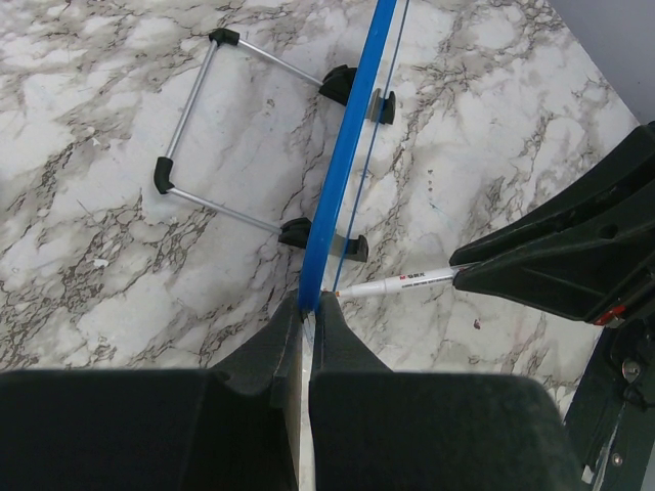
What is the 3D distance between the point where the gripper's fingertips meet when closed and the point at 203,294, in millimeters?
160

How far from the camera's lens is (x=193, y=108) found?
0.31 metres

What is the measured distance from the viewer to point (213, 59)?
0.33m

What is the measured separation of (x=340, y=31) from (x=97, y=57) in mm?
217

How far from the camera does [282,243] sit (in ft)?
1.04

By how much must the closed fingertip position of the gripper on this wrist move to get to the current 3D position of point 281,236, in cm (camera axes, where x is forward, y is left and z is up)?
(16.0, 3.1, 2.9)

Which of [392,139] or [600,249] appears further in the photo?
[392,139]

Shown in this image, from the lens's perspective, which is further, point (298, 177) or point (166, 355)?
point (298, 177)

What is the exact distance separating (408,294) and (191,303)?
0.18 m

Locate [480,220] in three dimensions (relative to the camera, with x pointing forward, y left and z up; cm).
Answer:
(41.0, -15.3, 3.1)

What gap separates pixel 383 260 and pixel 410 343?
75 mm

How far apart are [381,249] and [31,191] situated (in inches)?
10.20

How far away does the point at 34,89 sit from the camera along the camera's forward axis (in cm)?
26.9

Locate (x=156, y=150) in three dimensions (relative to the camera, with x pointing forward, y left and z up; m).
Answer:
(0.292, 0.128, 0.073)

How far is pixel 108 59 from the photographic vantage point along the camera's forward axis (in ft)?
0.96

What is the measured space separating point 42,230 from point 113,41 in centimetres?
15.2

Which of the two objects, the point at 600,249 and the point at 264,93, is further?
the point at 264,93

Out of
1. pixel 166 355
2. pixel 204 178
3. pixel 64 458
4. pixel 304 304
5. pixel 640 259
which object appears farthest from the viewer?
pixel 204 178

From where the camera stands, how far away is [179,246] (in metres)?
0.28

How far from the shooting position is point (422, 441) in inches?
1.24

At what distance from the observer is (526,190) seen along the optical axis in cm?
44.8

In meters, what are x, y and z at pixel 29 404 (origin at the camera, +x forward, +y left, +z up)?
(0.033, 0.025, -0.013)

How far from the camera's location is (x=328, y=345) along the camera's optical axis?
94mm

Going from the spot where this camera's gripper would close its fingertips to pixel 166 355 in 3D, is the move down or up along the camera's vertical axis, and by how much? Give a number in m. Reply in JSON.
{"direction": "down", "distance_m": 0.051}

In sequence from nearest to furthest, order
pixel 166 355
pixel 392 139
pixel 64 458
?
pixel 64 458 → pixel 166 355 → pixel 392 139

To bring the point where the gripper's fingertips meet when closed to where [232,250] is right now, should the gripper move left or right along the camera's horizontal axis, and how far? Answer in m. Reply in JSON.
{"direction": "left", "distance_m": 0.067}

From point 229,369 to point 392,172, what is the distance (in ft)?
1.06
